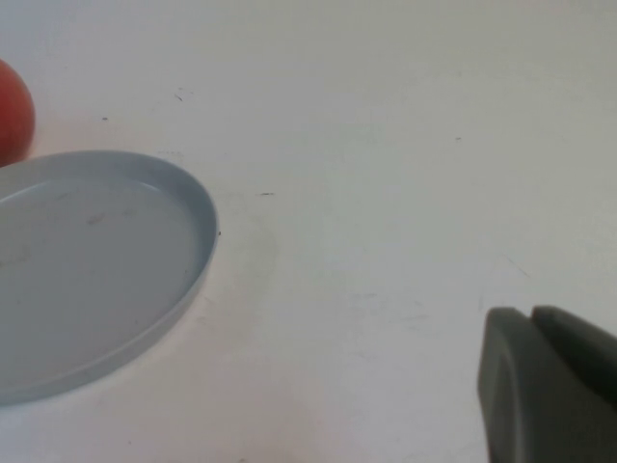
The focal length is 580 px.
Prompt: How far apart, point to point, are the surface at <572, 421> and the surface at <160, 300>?
Response: roughly 0.25 m

Prompt: Calculate the distance from the surface at <549, 27> to the grey-blue plate seen at <192, 280>.
Response: ~0.44 m

Prompt: I want the depth gap: how far behind the surface at <304, 286> is the surface at <549, 27>?
Response: The gap is 0.24 m.

Prompt: Is the surface at <60, 412> set back farther from the camera than the grey-blue plate seen at <192, 280>? (Y/N)
Response: N

Prompt: What is the Euclidean distance between the surface at <285, 261> and the surface at <239, 204>?
Response: approx 0.06 m

